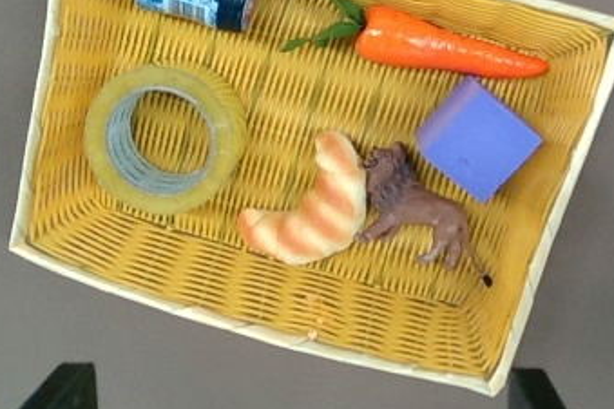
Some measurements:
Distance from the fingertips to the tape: 39.6 cm.
